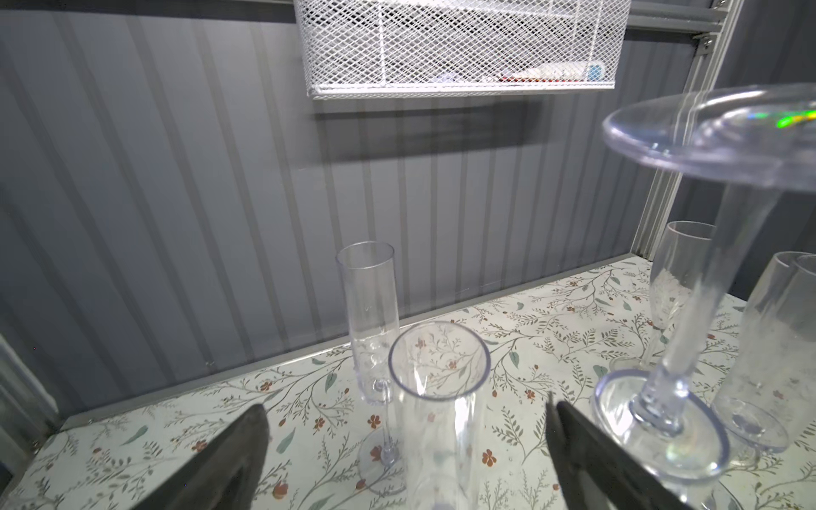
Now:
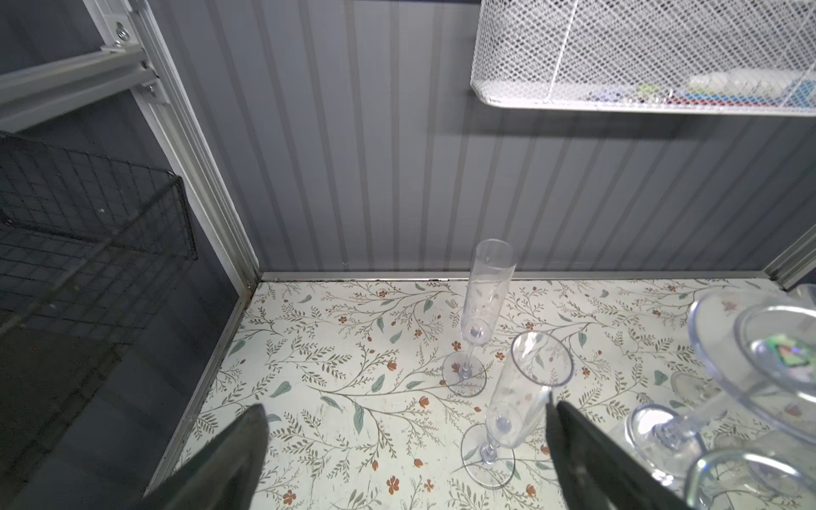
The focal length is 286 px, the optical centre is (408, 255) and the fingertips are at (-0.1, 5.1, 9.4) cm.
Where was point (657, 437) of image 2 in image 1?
[642, 421]
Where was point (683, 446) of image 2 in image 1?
[682, 420]
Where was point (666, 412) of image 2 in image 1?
[636, 376]
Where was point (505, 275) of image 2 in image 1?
[385, 279]
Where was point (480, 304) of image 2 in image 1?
[377, 343]
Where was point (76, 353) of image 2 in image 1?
out of view
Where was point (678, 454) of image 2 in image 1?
[681, 436]
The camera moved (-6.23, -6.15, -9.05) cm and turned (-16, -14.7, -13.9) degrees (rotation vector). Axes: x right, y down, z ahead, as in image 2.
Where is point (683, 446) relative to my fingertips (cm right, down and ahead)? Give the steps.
Match in image 1: (682, 420)
Lens distortion: small
With the camera's turn undone = (682, 420) rotated by (16, 14.7, 13.9) degrees = (748, 433)
Shift in x = 748 - 683 = 65 px
Pixels from centre = 748 - 408 = 340 px
Depth = (focal length * move right - pixels from centre * move ahead) / shift = (286 * (-6.23) - 340 * (-9.05)) / 65 = (-1781.78 - (-3077)) / 65 = 1295.22 / 65 = 19.9 cm
Right of the camera ≈ 19.2 cm
Down from the camera ≈ 12.5 cm
Offset = (right, down, depth) - fingertips = (19.2, 12.5, 19.9) - (-0.1, 5.1, 9.4) = (19.3, 7.4, 10.5) cm
Is that point where the fingertips would close? no
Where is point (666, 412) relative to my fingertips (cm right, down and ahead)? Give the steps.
Match in image 1: (636, 376)
Lens distortion: small
With the camera's turn undone = (636, 376) rotated by (16, 14.7, 13.9) degrees = (713, 375)
Shift in x = 713 - 666 = 47 px
Pixels from centre = 713 - 408 = 305 px
Depth = (focal length * move right - pixels from centre * move ahead) / shift = (286 * (-6.23) - 305 * (-9.05)) / 47 = (-1781.78 - (-2760.25)) / 47 = 978.47 / 47 = 20.8 cm
Right of the camera ≈ 18.8 cm
Down from the camera ≈ 10.7 cm
Offset = (right, down, depth) - fingertips = (18.8, 10.7, 20.8) - (-0.1, 5.1, 9.4) = (18.9, 5.6, 11.4) cm
Is that point where the fingertips would close? no
